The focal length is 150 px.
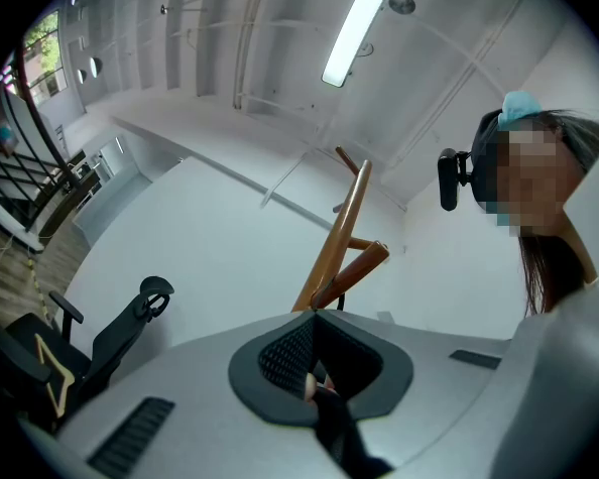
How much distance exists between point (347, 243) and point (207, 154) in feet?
5.668

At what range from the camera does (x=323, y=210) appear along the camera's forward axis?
4.442 ft

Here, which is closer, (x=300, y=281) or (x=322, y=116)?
(x=300, y=281)

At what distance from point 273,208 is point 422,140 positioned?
1702 mm

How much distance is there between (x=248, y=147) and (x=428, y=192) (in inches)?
83.57

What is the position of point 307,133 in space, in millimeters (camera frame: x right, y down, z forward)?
(89, -1461, 1845)

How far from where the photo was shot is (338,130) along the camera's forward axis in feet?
5.542

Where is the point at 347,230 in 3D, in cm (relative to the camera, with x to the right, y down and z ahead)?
(7.4, -1.4, 22.7)

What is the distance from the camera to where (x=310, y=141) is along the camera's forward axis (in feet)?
5.856

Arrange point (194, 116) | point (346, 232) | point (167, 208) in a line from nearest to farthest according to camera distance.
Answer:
point (346, 232), point (167, 208), point (194, 116)

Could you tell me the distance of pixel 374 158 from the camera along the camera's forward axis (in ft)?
5.673

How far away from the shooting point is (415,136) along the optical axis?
3.879 ft

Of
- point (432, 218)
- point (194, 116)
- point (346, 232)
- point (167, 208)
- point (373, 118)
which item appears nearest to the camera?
point (346, 232)

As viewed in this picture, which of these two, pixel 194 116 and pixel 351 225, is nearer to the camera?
pixel 351 225

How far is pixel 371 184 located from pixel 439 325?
64.69 inches

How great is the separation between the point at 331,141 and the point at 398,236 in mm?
1501

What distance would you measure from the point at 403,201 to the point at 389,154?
0.642 metres

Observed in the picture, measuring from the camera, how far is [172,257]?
0.884 metres

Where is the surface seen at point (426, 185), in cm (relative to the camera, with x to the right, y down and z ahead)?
(153.3, -67.1, 145.1)

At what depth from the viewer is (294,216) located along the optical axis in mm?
1281

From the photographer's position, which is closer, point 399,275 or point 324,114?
point 399,275

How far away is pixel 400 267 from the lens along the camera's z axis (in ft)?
4.261

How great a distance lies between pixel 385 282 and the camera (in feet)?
3.965
